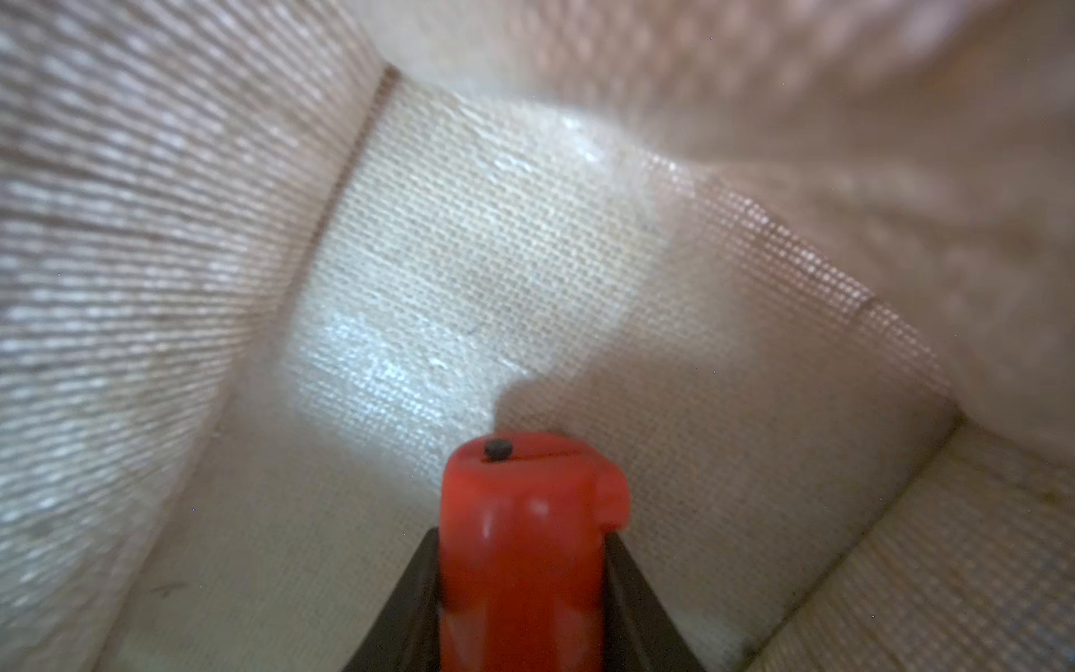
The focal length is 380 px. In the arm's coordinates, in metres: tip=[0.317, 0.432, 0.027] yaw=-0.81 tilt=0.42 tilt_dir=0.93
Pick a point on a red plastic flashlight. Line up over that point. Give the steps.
Red plastic flashlight: pixel (523, 581)
Where the gripper would land: (524, 550)
Error right in the picture ≈ 0.002 m
Error up in the picture ≈ 0.011 m, after correcting for the viewing angle (in raw pixels, the point is below the landing spot)
Picture right, in the arm's axes = (cos(yaw), sin(yaw)) = (cos(-0.81), sin(-0.81)) = (0.689, -0.724)
Picture up, in the arm's axes = (-sin(yaw), cos(yaw)) = (0.724, 0.689)
Move = error right * picture right + error up * picture up = 0.002 * (0.689, -0.724) + 0.011 * (0.724, 0.689) = (0.009, 0.006) m
Target = tip + move = (0.317, 0.432) + (0.009, 0.006) = (0.326, 0.438) m
Distance to move = sqrt(0.009^2 + 0.006^2) = 0.011 m
Already lined up (within 0.02 m)? 0.011 < 0.02, so yes
